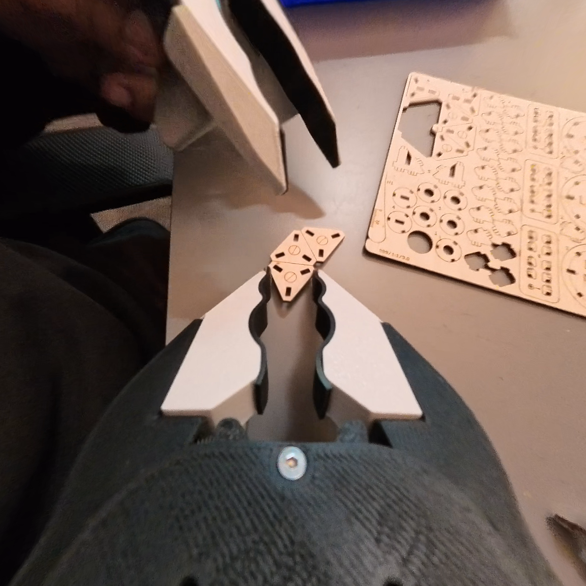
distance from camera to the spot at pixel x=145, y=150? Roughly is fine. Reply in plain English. Somewhere near 23 cm.
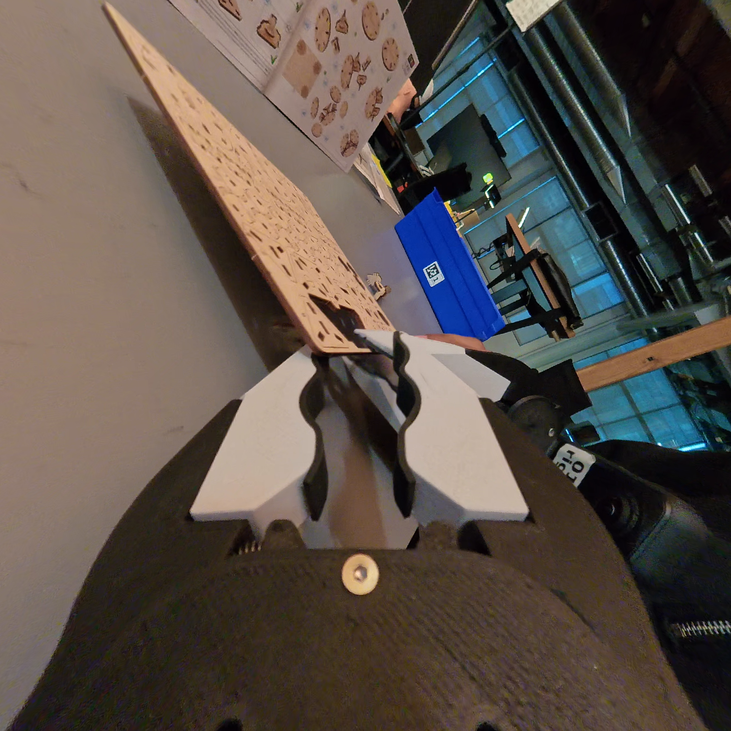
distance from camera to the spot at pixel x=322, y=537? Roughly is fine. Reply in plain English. Somewhere near 15 cm.
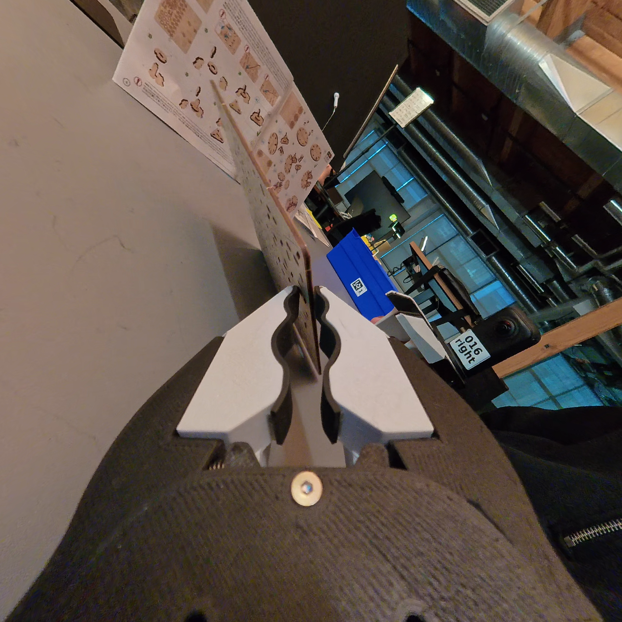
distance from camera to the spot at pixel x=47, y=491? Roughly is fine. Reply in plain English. Somewhere near 8 cm.
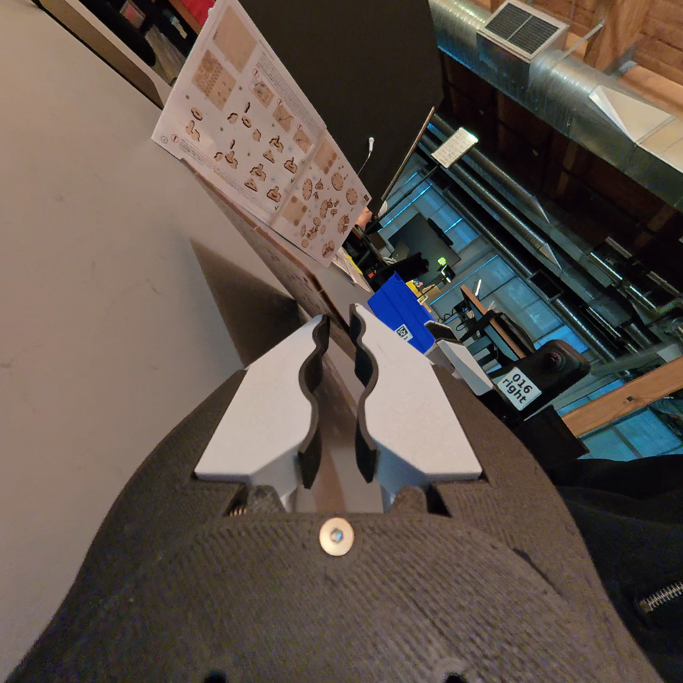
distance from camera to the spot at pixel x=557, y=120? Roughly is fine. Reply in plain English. Somewhere near 253 cm.
